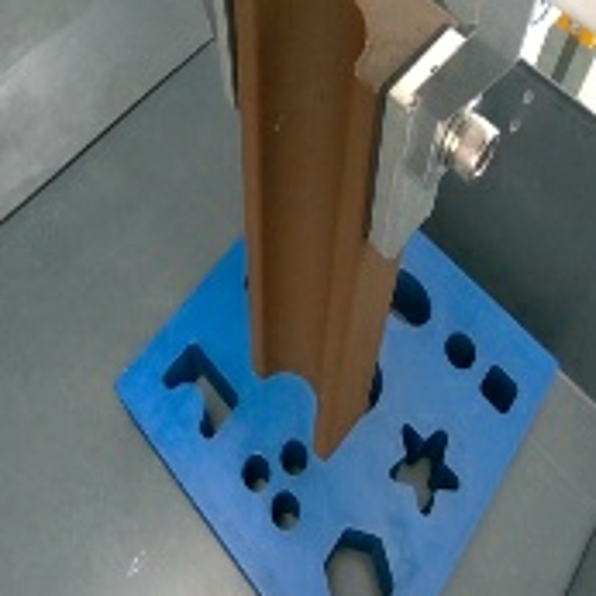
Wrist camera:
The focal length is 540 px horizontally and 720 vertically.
Check whether the spot at (201, 239) lies at a greater depth than the spot at (521, 459). Return a boolean.
true
What's the camera depth reading for the spot at (318, 594)? [mm]
338 millimeters
Estimate the camera's range to the spot at (408, 552). [mm]
347 millimeters
Find which of the spot at (70, 15) and the spot at (246, 98) lies farther from the camera.
the spot at (70, 15)
I want to know how far the spot at (167, 136) is from the camera. [mm]
529 millimeters
Tell me the distance between the spot at (167, 136) and the spot at (70, 15). [mm]
123 millimeters
